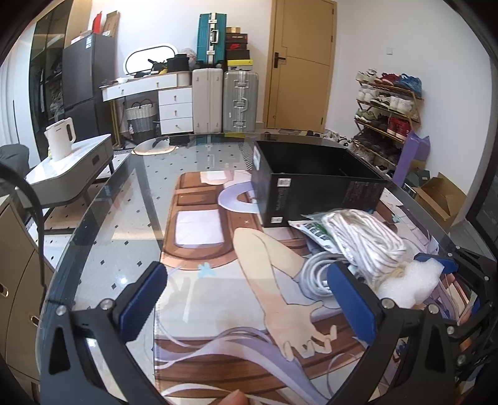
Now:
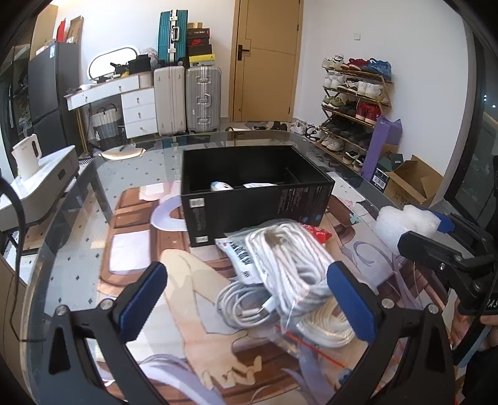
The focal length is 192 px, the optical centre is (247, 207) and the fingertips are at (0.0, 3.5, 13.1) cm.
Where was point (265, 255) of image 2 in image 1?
[346, 230]
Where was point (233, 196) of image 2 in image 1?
[314, 181]
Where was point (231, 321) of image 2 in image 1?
[309, 293]
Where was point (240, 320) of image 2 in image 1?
[324, 287]
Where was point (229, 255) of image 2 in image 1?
[306, 233]
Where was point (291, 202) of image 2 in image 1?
[354, 193]
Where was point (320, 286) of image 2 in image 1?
[394, 252]
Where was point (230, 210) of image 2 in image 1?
[307, 194]
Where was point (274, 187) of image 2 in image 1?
[345, 178]
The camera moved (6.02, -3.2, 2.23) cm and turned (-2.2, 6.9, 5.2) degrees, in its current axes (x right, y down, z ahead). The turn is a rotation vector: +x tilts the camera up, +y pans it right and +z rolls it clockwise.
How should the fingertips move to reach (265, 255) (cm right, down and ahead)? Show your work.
Match in image 1: (346, 230)
Lens distortion: too large to triangulate
Depth ≈ 15.3 cm
Right of the camera ≈ 1.5 cm
Down from the camera ≈ 4.0 cm
Offset = (right, down, depth) − fingertips = (1.5, 4.0, 15.3) − (0.0, 3.5, 13.1) = (1.5, 0.5, 2.2) cm
Between the fingers? no
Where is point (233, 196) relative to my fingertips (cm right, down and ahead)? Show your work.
Match in image 1: (314, 181)
Lens distortion: small
Without the rotation = (314, 181) rotated by (2.2, -6.9, -5.2) degrees = (287, 170)
Disparity in x = 287 − 233 = 54 px
Pixels from centre = 287 − 247 = 40 px
Depth = (focal length × move right − pixels from centre × move ahead) ÷ disparity = (192 × 6.02 − 40 × 2.23) ÷ 54 = (1155.84 − 89.2) ÷ 54 = 1066.64 ÷ 54 = 19.8 cm
Right of the camera = (x − centre x) × depth ÷ focal length = (233 − 247) × 19.8 ÷ 192 = -1.4 cm
Down from the camera = (y − centre y) × depth ÷ focal length = (196 − 207) × 19.8 ÷ 192 = -1.1 cm
Offset = (right, down, depth) − fingertips = (-1.4, -1.1, 19.8) − (0.0, 3.5, 13.1) = (-1.4, -4.6, 6.7) cm
Between the fingers? no
